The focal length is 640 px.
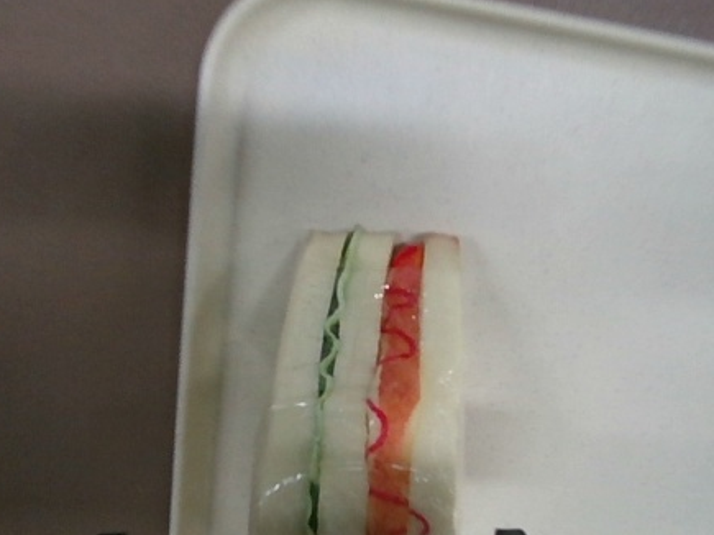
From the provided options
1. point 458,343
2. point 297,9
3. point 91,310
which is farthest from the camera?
point 91,310

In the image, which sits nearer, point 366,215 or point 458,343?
point 458,343

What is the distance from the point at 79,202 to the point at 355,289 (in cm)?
9.9

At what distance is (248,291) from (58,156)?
72mm

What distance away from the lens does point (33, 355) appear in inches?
8.83

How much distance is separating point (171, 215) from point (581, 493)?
0.175m

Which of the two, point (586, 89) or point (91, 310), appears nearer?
point (586, 89)

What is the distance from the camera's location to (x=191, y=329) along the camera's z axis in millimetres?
212

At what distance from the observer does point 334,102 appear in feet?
0.646

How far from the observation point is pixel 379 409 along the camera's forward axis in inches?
5.78

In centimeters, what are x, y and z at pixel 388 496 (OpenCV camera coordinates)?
(0.7, 5.1, 13.9)

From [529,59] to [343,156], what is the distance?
0.208 feet

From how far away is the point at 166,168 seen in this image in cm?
20.7

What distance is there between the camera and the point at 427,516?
13.9 centimetres

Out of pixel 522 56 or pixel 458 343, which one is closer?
pixel 458 343

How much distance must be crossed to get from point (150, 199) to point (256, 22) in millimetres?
64

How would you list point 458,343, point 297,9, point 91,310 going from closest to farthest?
point 458,343 < point 297,9 < point 91,310

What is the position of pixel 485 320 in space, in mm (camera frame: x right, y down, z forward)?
(43, 18, 211)

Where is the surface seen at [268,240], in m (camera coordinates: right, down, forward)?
(-0.028, -0.008, 0.206)

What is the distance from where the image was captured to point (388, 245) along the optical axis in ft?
0.628

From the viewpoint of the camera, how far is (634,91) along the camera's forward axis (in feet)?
0.634

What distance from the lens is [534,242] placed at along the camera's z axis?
0.205m

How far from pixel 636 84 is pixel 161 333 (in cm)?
17.3
